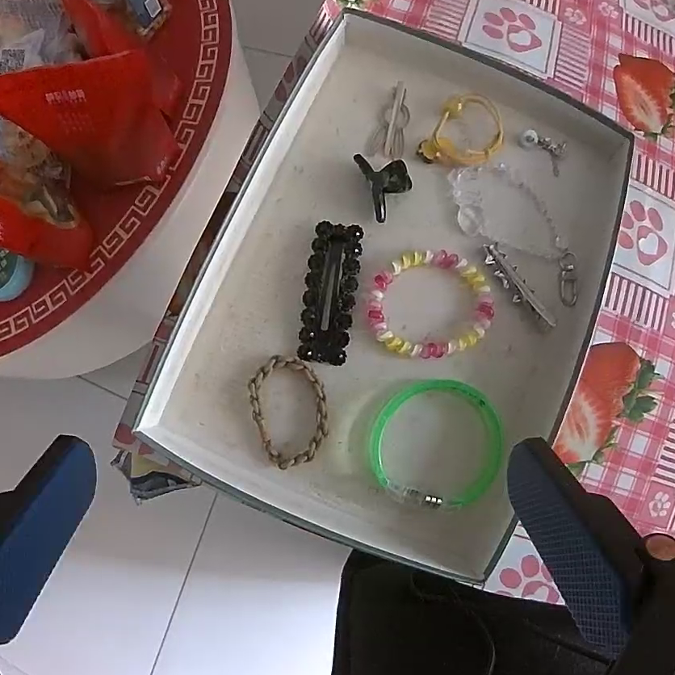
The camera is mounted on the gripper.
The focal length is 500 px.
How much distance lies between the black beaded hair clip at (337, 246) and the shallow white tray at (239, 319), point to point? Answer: approximately 2.7 inches
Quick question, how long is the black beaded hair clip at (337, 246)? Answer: approximately 3.0 inches
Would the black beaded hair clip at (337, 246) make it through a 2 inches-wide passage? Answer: yes
